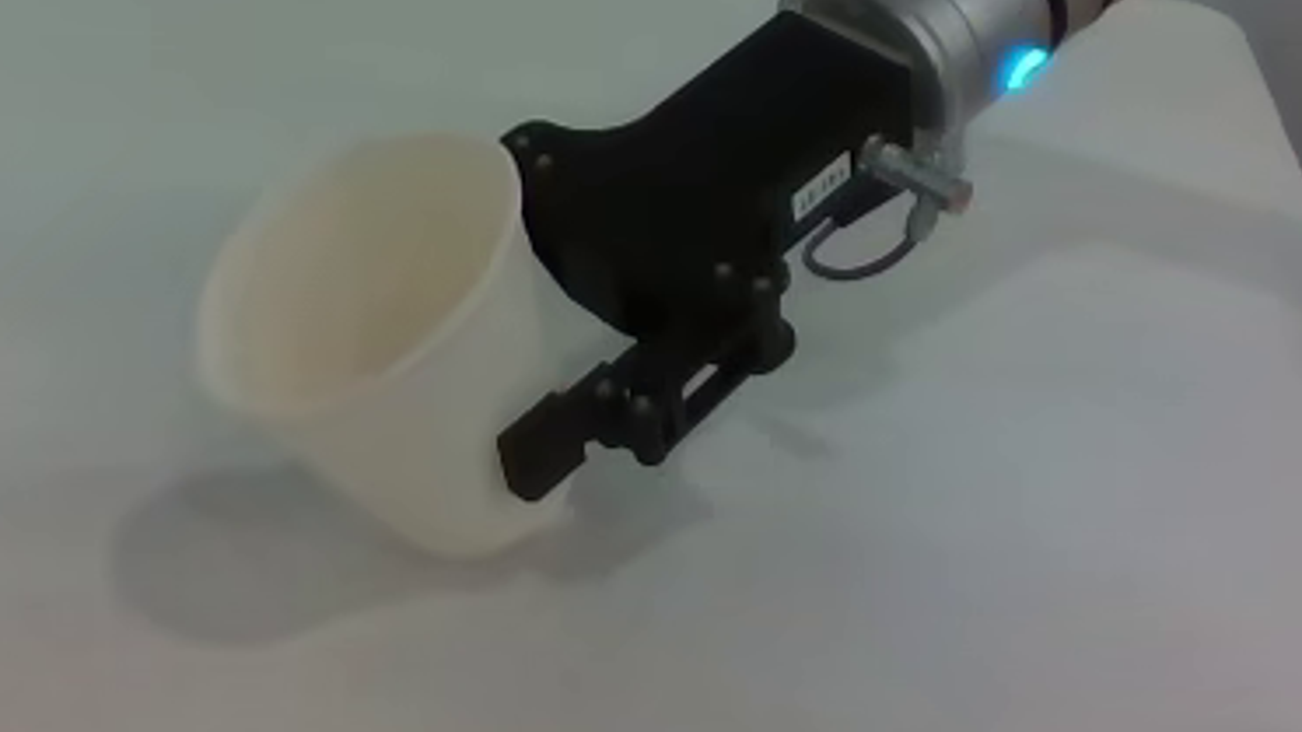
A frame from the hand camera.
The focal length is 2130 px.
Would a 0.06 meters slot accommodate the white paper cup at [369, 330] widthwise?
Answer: No.
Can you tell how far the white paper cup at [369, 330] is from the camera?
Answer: 50.0 centimeters.
